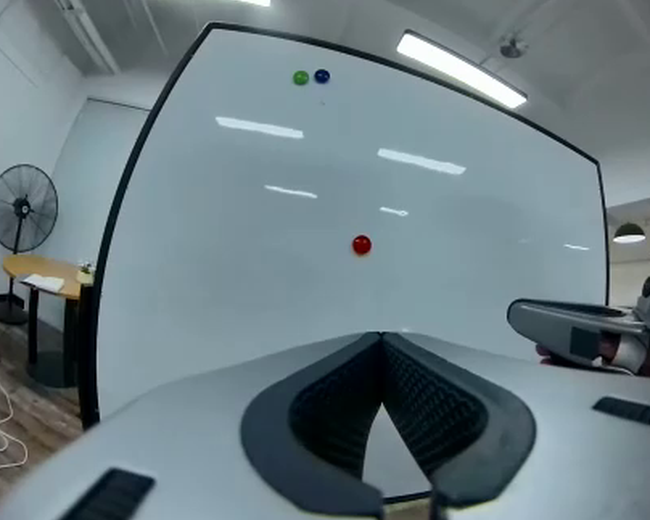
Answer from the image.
Comparing how far the blue magnet seen at 322,76 and the surface at 472,82 are from the camera, the farther is the surface at 472,82.
The red magnet seen at 362,247 and the blue magnet seen at 322,76 sit about 13.0 in from each other.
The surface at 356,107 lies at roughly 15.4 in from the camera.
The camera is separated from the red magnet seen at 362,247 by 15.0 in.
